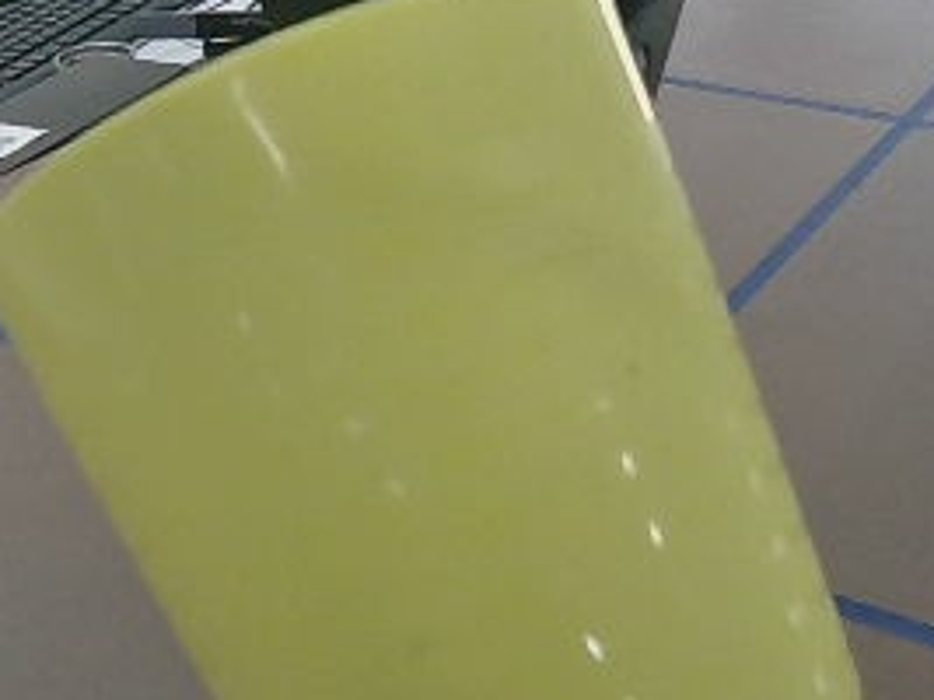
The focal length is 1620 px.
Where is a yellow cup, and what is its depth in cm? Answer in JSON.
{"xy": [362, 309], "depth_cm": 14.1}
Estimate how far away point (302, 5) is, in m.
0.19
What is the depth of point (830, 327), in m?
0.69
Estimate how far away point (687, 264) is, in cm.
16.0
